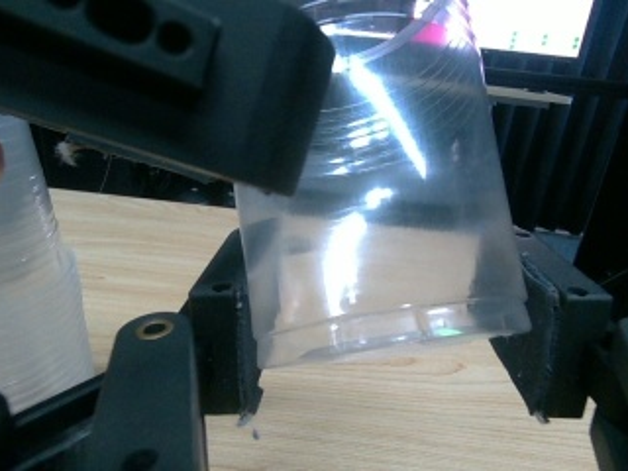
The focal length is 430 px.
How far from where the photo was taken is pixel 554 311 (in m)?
0.072

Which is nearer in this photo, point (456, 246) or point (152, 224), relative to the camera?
point (456, 246)

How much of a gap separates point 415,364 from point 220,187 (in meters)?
1.644

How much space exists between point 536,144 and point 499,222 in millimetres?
2252

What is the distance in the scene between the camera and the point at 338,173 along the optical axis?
0.072 metres

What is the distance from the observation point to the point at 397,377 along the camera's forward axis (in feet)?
0.900

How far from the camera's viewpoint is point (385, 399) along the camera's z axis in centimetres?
25.6

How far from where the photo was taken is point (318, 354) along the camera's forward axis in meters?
0.071

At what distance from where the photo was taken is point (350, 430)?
233mm

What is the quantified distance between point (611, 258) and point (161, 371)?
4.798ft

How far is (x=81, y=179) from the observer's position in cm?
151.4

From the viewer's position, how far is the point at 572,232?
217.4cm

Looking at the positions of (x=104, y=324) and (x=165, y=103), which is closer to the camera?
(x=165, y=103)

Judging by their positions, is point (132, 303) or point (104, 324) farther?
point (132, 303)

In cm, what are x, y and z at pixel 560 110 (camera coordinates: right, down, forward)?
(116.4, -58.9, 194.6)

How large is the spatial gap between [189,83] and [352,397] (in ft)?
0.786

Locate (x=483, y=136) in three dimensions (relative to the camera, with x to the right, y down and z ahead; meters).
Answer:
(0.031, -0.018, 0.077)

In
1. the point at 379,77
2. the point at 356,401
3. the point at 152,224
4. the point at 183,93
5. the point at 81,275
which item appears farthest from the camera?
the point at 152,224

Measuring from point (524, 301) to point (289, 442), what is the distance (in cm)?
18.2

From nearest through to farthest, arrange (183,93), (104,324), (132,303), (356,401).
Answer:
(183,93)
(356,401)
(104,324)
(132,303)

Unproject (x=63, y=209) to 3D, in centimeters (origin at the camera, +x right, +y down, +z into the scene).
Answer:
(-27.8, -3.0, 48.6)

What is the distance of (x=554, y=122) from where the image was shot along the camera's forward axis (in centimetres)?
197.0

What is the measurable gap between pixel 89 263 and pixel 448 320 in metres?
0.377
